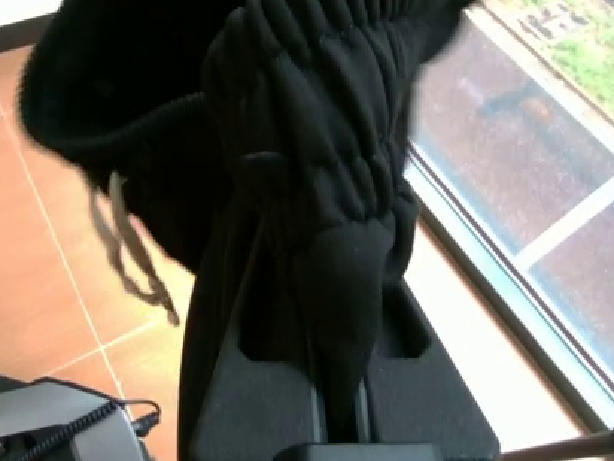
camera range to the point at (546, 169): 113cm
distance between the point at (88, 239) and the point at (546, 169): 113cm
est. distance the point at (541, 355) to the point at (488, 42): 77cm
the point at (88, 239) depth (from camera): 122cm
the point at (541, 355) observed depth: 124cm
